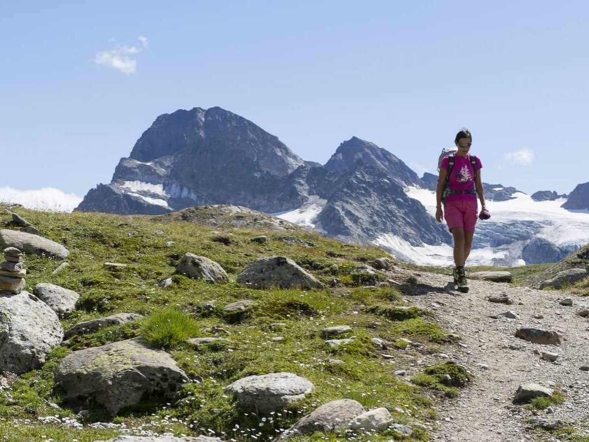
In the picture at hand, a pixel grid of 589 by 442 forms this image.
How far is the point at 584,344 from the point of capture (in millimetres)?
11800

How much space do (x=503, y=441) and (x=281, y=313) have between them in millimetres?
6442

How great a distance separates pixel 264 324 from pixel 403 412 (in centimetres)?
459

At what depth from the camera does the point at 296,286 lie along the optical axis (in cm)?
1496

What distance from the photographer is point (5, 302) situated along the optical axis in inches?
374

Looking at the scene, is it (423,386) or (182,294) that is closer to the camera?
(423,386)

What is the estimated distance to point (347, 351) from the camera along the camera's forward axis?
33.1 feet

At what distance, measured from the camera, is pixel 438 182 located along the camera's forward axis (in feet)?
59.7

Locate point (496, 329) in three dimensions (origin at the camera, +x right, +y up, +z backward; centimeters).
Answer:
(519, -280, -1281)

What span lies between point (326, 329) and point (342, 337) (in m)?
0.44

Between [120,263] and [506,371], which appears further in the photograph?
[120,263]

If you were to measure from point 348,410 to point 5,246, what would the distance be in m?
13.7

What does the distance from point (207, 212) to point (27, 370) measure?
62612 millimetres

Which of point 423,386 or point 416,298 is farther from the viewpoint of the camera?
point 416,298

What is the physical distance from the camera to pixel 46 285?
12245mm

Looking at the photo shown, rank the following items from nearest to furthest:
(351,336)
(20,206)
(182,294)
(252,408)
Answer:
1. (252,408)
2. (351,336)
3. (182,294)
4. (20,206)

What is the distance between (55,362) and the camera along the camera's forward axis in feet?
30.1

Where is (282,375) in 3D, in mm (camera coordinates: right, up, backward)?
(-192, -2542, -8169)

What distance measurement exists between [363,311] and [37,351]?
26.4 ft

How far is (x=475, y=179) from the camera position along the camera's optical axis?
1761cm

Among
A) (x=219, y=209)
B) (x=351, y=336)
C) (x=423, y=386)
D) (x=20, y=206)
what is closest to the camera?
(x=423, y=386)

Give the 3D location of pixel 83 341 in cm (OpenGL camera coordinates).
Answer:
(-425, -242, -992)

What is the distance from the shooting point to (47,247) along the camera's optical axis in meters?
16.2
